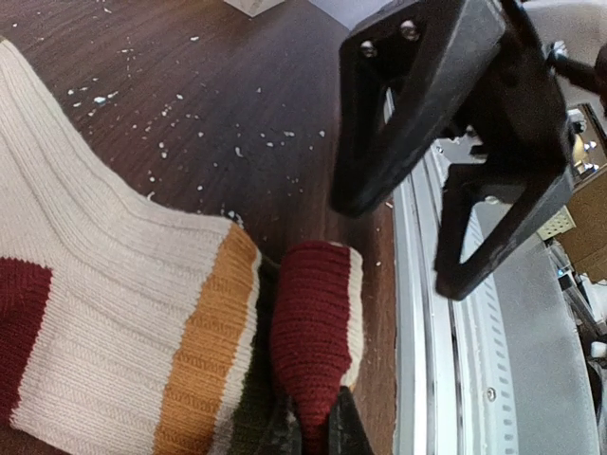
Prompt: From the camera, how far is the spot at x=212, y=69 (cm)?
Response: about 17.9 cm

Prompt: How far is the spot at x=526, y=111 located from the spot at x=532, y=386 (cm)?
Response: about 25.7 cm

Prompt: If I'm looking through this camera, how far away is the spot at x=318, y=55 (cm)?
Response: about 29.7 cm

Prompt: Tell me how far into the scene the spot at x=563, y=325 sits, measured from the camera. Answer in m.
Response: about 0.392 m

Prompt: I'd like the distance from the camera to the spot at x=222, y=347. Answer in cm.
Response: about 8.8 cm

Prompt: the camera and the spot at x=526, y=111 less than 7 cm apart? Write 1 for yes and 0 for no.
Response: 0

